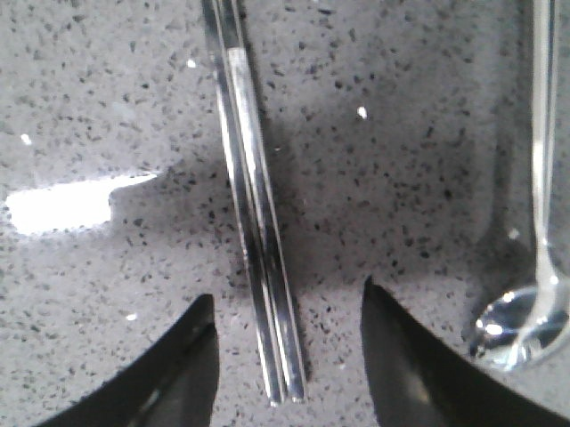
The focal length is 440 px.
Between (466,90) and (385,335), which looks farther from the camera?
(466,90)

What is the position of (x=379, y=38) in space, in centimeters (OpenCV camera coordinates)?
(2.7, -4.6, 12.3)

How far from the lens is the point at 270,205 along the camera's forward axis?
13.4cm

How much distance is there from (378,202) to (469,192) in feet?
0.095

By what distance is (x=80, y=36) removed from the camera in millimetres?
118

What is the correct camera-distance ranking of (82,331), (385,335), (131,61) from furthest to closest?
(82,331) → (131,61) → (385,335)

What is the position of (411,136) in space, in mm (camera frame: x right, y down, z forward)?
(39, -20, 132)

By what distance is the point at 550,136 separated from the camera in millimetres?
134

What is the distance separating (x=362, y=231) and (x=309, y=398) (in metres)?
0.065

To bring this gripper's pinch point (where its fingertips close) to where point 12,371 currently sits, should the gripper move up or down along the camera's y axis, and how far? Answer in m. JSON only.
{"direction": "down", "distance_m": 0.024}

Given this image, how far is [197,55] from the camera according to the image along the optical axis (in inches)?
4.77

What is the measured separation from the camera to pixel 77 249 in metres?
0.135

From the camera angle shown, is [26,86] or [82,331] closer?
[26,86]

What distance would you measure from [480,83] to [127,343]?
137mm

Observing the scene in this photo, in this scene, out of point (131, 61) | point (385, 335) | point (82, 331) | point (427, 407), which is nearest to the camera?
point (427, 407)

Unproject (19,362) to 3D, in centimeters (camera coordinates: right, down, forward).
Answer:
(-8.6, 5.2, 14.5)

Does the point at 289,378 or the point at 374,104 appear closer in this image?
the point at 374,104

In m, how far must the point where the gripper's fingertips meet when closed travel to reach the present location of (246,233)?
0.033

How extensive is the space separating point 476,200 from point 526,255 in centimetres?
2.7

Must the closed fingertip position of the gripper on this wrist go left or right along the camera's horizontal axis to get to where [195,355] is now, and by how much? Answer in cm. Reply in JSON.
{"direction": "left", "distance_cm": 2.0}

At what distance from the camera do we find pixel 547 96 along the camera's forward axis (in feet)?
0.428

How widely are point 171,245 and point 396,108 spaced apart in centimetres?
8.0

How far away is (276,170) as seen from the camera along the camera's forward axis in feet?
0.434

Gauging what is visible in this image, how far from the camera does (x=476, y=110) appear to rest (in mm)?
131

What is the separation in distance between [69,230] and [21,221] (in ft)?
0.044

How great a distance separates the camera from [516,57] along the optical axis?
12.7cm

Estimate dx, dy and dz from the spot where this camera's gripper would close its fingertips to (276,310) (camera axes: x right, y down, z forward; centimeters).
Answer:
(-0.5, 0.3, 2.8)
